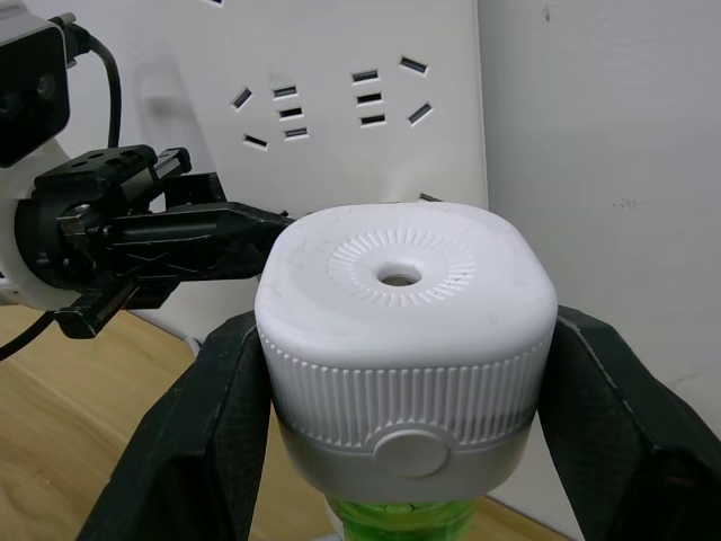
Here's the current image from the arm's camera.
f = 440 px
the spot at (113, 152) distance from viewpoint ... 17 centimeters
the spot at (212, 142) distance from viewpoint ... 15 centimeters
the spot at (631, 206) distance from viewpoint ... 15 centimeters
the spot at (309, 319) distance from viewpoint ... 7 centimeters
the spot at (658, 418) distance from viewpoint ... 6 centimeters
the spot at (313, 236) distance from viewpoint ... 10 centimeters
